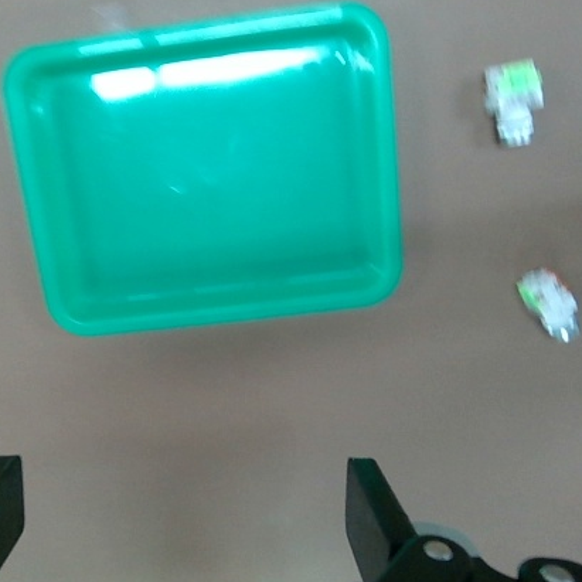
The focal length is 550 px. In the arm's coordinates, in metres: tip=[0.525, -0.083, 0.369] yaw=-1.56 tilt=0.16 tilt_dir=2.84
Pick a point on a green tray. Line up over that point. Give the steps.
Green tray: at (208, 163)
Spot straight below the gripper: (228, 234)
Gap right in the image ≈ -0.017 m
Gap up in the image ≈ 0.067 m
Image right, in the arm's axes = (cos(yaw), sin(yaw)) = (cos(-1.56), sin(-1.56)) = (0.011, -1.000)
Image up, in the arm's axes = (-sin(yaw), cos(yaw)) = (1.000, 0.011)
Move = gap right × image right + gap up × image up = -0.017 × (0.011, -1.000) + 0.067 × (1.000, 0.011) = (0.067, 0.018) m
New position = tip + move = (0.525, -0.083) + (0.067, 0.018) = (0.592, -0.065) m
Length of the move = √(0.067² + 0.018²) = 0.069 m
Lined up before the move (within 0.02 m)? 0.069 ≥ 0.02, so no
